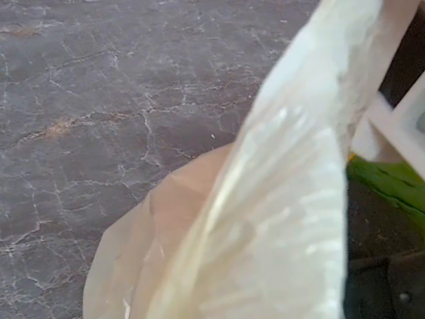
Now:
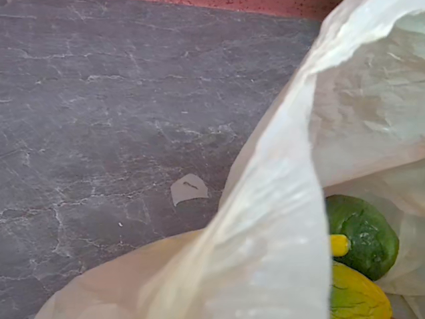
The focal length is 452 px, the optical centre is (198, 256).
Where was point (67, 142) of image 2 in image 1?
[157, 46]
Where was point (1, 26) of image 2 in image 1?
out of view
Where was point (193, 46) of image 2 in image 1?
out of view
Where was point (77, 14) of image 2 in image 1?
out of view
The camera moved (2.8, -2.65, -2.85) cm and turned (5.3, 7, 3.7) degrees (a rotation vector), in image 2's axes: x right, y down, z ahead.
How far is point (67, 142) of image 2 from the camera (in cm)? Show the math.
Same point in image 1: (157, 46)
Lens distortion: small, but non-square pixels can throw off triangulation
Depth by eye ≈ 39.8 cm
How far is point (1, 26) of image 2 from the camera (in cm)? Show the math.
Same point in image 1: out of view, so can't triangulate
Depth by eye ≈ 47.7 cm
